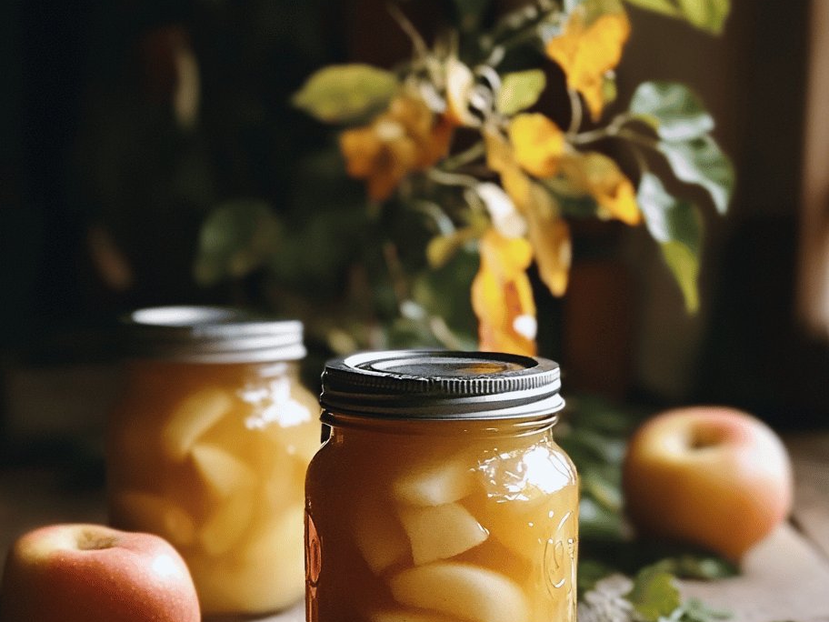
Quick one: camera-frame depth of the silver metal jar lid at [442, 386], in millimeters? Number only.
592
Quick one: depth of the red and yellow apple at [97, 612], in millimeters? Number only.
633
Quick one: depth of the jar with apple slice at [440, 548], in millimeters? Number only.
597
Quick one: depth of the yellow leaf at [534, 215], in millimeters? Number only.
752
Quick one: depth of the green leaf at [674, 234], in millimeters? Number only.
734
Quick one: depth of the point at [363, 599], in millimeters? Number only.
604
